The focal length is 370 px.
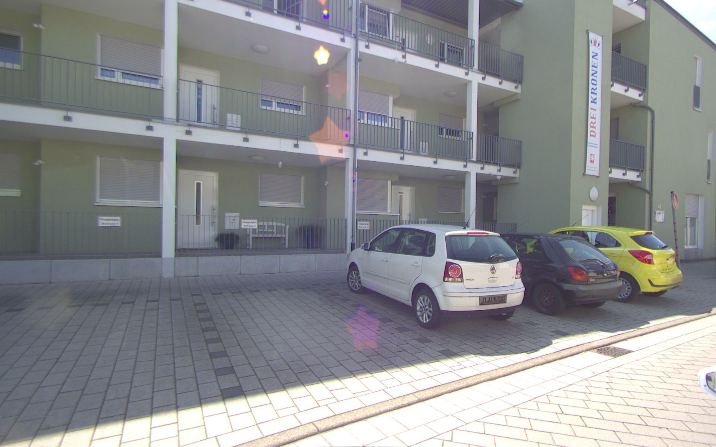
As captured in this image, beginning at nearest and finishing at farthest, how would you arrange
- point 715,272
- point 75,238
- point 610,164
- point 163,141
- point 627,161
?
point 163,141 → point 75,238 → point 715,272 → point 627,161 → point 610,164

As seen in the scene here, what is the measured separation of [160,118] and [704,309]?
465 inches

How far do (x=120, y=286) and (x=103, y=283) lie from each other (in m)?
0.30

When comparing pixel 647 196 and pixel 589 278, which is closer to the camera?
pixel 589 278

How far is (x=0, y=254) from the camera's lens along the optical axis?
23.3 ft

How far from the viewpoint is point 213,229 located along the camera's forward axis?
36.8 feet

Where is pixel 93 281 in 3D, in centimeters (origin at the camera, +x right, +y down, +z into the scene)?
(-523, 104, 718)

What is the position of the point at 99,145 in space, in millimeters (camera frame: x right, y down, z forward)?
(-6482, -1922, 9124)

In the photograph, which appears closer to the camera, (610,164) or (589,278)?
(589,278)

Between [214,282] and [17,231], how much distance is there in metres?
5.72

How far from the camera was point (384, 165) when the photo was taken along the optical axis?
12.5m

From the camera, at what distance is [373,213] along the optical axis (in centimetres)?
1287

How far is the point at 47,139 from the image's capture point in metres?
8.64

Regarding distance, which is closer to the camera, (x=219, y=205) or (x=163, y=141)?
(x=163, y=141)

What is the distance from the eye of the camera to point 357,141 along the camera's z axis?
12508 millimetres

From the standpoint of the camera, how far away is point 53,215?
28.6 ft

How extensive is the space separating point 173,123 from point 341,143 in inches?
167

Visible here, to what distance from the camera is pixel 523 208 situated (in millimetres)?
13668

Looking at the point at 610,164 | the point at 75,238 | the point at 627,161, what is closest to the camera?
the point at 75,238

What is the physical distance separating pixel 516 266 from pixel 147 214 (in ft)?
29.4

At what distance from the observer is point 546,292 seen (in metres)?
6.40

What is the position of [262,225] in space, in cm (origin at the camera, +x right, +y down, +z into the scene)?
(-314, -3, 1174)

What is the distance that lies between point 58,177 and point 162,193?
2705 mm
